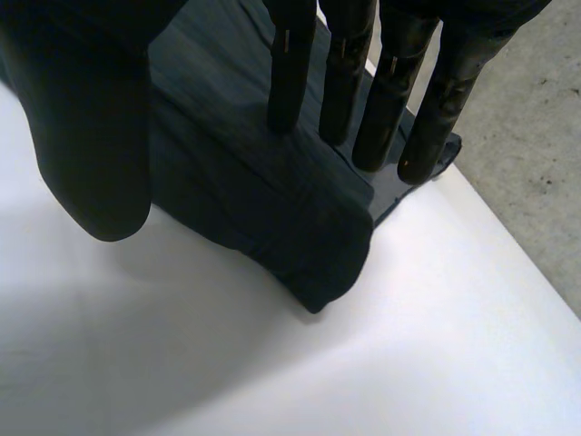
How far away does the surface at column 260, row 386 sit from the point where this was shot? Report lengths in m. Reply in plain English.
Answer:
From the lens, the surface at column 260, row 386 is about 0.184m away.
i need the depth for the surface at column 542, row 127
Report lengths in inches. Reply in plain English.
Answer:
Measured from the camera, the surface at column 542, row 127 is 18.6in away.
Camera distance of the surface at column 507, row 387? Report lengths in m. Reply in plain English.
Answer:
The z-distance from the camera to the surface at column 507, row 387 is 0.291m.
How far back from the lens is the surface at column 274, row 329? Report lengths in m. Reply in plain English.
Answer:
Looking through the camera, the surface at column 274, row 329 is about 0.204m away.
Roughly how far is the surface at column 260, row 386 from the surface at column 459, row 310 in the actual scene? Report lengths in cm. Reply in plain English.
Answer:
Straight-line distance, the surface at column 260, row 386 to the surface at column 459, row 310: 20.9cm.
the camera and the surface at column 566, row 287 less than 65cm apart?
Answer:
Yes.
